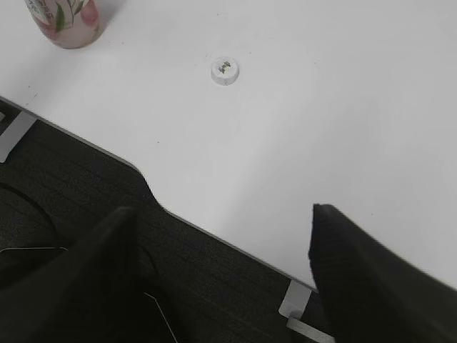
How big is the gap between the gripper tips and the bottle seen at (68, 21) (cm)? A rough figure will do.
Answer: 33 cm.
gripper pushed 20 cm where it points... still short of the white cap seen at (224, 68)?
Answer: Yes.
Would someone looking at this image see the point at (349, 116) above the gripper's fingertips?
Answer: Yes.
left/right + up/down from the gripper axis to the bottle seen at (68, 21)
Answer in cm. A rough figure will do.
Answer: Left: 15 cm, up: 5 cm.
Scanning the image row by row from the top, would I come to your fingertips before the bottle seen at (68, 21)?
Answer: No.
